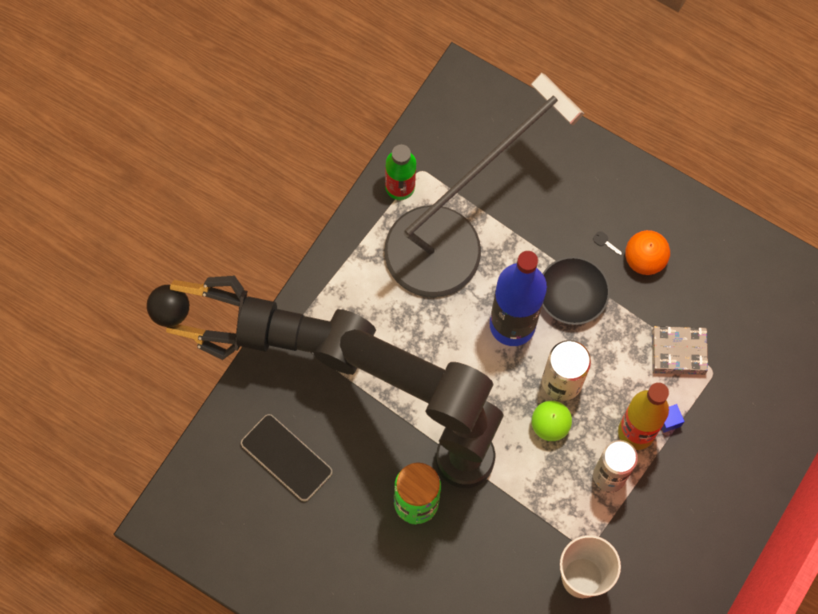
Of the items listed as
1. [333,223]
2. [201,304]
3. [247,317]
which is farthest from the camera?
[201,304]

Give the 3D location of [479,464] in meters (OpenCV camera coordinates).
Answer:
(0.110, 0.246, 2.704)

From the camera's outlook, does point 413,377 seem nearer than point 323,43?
Yes

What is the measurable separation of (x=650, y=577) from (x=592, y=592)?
95mm

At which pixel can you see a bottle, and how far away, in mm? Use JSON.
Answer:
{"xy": [400, 173], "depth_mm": 2783}

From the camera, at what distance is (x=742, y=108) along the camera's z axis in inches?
152.08

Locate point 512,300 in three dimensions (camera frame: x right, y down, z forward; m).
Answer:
(0.156, -0.010, 2.617)

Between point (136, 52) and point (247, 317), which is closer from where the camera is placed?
point (247, 317)

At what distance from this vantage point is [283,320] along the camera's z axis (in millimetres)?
2664

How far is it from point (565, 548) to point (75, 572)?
130.2 cm

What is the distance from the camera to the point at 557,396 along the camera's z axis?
2756 mm

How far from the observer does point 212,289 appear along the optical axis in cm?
268.5

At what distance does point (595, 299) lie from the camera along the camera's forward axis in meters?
2.824

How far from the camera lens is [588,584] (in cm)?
268.1

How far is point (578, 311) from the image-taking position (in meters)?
2.820

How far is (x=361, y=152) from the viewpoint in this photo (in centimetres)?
381.3

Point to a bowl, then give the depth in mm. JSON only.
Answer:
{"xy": [575, 290], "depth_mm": 2832}

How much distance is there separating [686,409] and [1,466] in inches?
59.92

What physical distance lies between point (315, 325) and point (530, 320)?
33.2 centimetres
